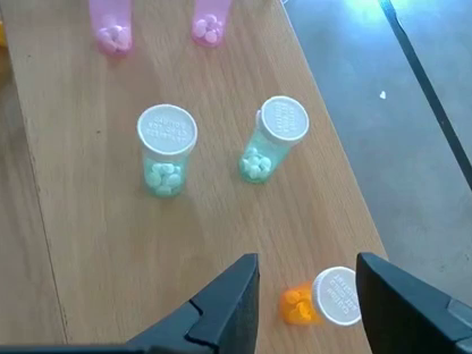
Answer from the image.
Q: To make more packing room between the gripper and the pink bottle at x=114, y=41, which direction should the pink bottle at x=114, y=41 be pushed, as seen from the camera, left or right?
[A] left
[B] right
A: [A]
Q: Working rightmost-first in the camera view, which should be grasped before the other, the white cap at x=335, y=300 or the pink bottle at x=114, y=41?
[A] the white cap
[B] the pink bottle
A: [A]
